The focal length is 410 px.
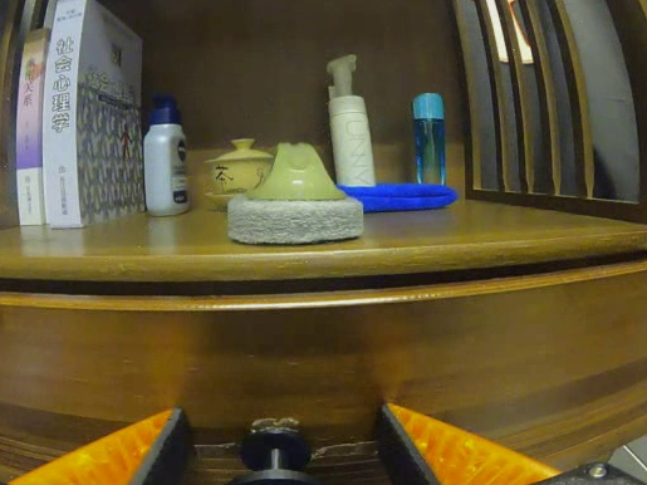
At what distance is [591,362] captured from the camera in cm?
16.2

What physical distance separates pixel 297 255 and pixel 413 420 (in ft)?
0.30

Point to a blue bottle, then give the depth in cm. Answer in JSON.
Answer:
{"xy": [429, 138], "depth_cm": 43.0}

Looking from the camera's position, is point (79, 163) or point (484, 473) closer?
point (484, 473)

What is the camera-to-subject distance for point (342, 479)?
0.497 ft

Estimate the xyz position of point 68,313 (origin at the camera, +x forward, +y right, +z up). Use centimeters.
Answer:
(13.0, -9.4, -3.1)

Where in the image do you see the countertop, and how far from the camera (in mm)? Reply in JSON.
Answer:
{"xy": [465, 243], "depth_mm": 191}

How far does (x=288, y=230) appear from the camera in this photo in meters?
0.20

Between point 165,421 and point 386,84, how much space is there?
51.2cm

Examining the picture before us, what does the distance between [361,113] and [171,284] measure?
336mm

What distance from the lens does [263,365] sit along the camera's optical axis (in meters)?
0.14

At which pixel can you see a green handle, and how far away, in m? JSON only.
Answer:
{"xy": [295, 201], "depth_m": 0.203}

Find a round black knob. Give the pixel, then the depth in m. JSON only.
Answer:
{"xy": [275, 481], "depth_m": 0.103}

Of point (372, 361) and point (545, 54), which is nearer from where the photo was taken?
point (372, 361)

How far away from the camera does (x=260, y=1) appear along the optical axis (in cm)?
46.8

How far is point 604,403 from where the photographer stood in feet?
0.56

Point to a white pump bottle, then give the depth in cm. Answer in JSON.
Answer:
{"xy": [351, 126], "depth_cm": 42.7}

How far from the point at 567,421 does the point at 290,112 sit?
1.556 feet

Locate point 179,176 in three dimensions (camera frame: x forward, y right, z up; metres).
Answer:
(0.376, -0.138, 0.074)

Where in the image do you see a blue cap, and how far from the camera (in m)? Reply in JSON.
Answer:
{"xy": [166, 112], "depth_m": 0.360}

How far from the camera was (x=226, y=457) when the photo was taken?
0.477ft

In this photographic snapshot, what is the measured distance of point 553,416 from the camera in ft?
0.54

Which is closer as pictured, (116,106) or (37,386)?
(37,386)
